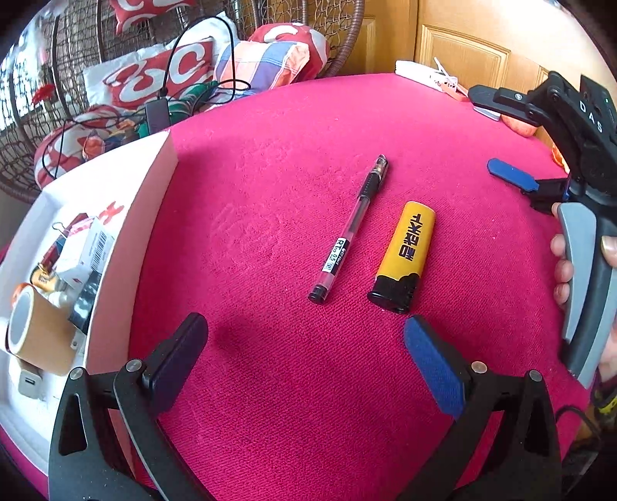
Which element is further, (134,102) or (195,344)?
(134,102)

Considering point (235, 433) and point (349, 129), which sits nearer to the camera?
point (235, 433)

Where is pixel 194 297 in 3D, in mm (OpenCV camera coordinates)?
(-65, 26, 126)

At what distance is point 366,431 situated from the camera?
0.274ft

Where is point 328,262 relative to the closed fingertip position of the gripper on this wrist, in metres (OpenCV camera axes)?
(0.013, -0.029, 0.000)

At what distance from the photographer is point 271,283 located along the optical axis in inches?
5.16

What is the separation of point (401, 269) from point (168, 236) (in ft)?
0.52

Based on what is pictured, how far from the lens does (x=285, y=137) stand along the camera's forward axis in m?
0.23

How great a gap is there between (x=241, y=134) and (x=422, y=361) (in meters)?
0.27

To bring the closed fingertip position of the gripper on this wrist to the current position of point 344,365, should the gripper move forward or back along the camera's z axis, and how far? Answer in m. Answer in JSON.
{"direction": "back", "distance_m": 0.027}

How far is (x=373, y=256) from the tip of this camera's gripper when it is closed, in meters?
0.05

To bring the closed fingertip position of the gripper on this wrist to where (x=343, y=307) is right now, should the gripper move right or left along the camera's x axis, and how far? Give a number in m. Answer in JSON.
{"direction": "right", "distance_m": 0.020}

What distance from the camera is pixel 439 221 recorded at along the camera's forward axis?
15.3cm

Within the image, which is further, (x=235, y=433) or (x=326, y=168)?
(x=326, y=168)

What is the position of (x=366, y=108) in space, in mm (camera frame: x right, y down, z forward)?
(82, -197, 275)

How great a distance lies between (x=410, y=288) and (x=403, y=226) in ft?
0.14

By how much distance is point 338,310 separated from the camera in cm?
12.1

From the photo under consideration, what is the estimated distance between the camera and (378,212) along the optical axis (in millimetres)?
159

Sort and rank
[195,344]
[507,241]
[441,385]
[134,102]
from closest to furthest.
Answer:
[441,385] → [195,344] → [507,241] → [134,102]

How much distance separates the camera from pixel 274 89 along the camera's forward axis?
339 mm

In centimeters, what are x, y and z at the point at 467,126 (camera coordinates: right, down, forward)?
(24.3, -18.9, 25.9)

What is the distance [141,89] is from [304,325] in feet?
2.51

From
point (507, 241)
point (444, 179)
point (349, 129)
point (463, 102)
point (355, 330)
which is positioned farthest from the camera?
point (463, 102)

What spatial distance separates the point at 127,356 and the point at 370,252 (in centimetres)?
16.2

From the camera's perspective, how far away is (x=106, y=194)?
0.20 meters

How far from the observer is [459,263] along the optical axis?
13.2cm

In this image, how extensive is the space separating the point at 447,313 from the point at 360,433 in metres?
0.08
